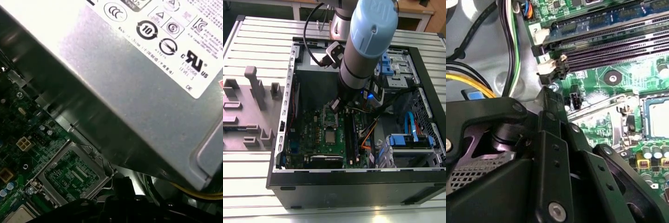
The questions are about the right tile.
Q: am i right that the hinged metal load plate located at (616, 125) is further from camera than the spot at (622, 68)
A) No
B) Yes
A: B)
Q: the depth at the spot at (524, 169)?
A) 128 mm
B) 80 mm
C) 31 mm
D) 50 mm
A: B)
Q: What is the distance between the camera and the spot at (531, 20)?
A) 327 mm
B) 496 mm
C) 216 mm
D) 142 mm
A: D)
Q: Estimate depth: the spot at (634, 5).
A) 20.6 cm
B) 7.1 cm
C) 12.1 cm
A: C)
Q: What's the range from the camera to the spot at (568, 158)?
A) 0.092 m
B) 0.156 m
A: A)
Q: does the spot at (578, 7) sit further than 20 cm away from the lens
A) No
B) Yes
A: A)
